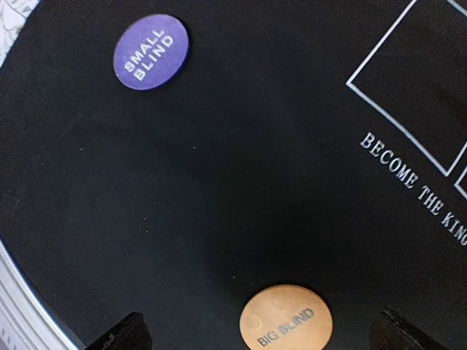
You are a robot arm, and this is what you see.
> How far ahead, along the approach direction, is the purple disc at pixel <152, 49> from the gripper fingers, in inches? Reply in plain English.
Along the gripper's pointing direction, the purple disc at pixel <152, 49> lies ahead of the fingertips by 3.5 in.
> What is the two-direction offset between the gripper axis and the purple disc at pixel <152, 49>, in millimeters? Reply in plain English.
To center the purple disc at pixel <152, 49> on the tool axis, the gripper moves 59 mm left and 102 mm up.
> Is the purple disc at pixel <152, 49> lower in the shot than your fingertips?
No.
